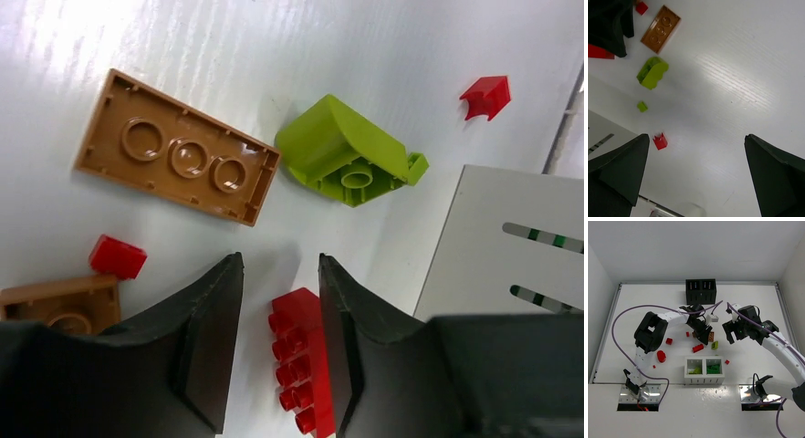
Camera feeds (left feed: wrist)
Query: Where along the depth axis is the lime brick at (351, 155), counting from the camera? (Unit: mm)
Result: Close to 132mm.
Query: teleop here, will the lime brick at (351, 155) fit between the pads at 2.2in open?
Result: Yes.
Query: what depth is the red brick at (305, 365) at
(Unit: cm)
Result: Roughly 15.5cm from the viewpoint.
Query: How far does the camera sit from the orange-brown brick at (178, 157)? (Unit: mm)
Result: The depth is 123mm.
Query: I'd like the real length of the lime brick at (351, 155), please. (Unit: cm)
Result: I'd guess 5.2cm.
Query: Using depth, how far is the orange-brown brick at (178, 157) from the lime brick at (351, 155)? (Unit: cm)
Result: 6.2cm or so.
